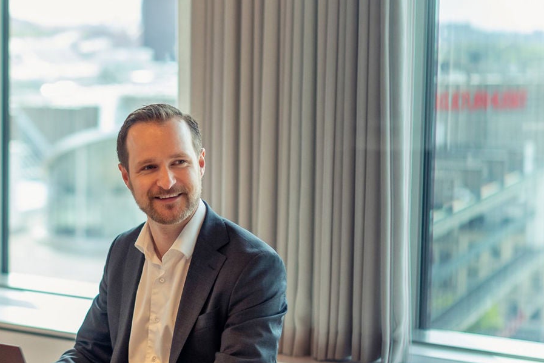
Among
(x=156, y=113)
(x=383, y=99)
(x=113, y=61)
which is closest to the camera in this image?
(x=156, y=113)

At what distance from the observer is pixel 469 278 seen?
356 cm

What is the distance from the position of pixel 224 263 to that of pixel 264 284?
0.09 meters

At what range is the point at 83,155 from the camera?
4525 mm

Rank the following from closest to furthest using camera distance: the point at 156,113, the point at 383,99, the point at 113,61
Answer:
the point at 156,113
the point at 383,99
the point at 113,61

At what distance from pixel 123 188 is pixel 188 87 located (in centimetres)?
82

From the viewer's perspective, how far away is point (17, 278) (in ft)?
15.1

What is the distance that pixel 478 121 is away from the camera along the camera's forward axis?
139 inches

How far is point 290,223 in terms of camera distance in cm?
339

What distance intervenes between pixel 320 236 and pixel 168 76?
1.21m

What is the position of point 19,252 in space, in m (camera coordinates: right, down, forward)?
(-1.04, 0.29, 4.67)

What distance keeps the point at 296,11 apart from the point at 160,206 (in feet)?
3.82

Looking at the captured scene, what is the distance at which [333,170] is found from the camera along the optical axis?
131 inches

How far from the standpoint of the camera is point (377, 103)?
3.27 meters

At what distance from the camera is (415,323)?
360cm

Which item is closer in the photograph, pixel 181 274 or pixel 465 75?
pixel 181 274

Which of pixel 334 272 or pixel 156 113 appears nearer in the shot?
pixel 156 113

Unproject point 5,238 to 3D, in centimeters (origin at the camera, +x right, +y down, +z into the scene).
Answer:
(-110, 24, 466)

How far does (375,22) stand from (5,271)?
2168 mm

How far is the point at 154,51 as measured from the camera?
14.2 ft

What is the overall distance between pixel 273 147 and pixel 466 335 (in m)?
0.85

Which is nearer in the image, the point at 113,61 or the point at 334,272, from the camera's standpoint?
the point at 334,272

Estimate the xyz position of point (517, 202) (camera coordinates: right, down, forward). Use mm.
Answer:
(747, 65, 3493)
